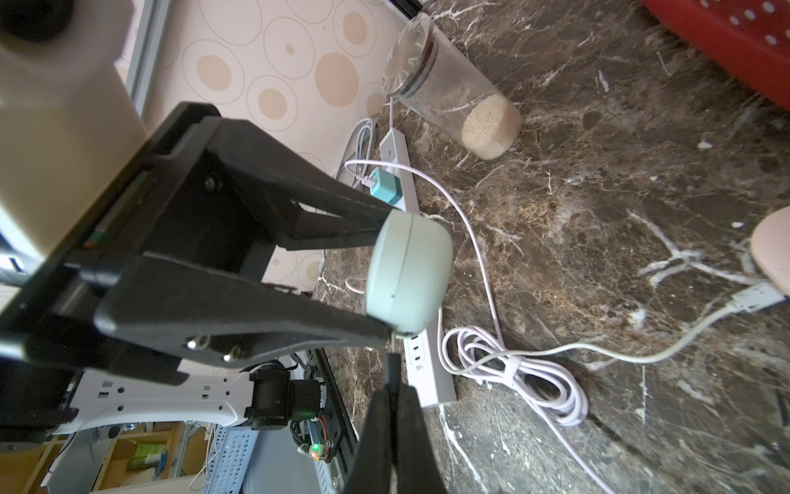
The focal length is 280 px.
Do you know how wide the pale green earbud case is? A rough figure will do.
26 millimeters
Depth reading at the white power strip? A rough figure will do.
478 millimeters
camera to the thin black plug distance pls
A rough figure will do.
94 millimeters
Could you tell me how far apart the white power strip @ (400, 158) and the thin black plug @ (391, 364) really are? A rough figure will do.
423 millimeters
